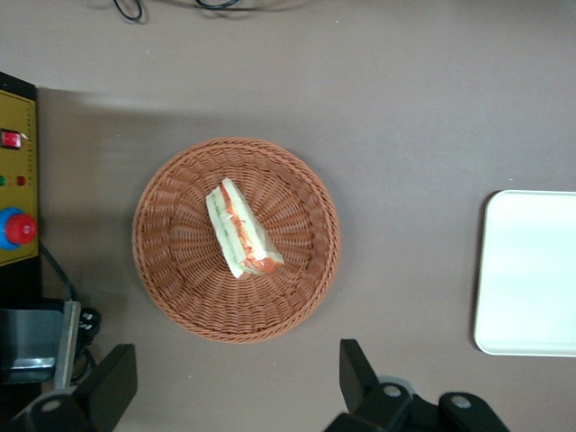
Which direction, right or left, would a camera pan that heads toward the round reddish-brown basket @ (186, 276)?
Options: right | left
Answer:
left
If the sandwich @ (248, 249) were set centered on the round reddish-brown basket @ (186, 276), would some of the round reddish-brown basket @ (186, 276) still show around it when seen from above?
Options: yes | no
Answer:
yes
Which of the round reddish-brown basket @ (186, 276) or the sandwich @ (248, 249) would be the wrong answer to 'which is smaller in real life?'
Options: the round reddish-brown basket | the sandwich
Answer:
the round reddish-brown basket
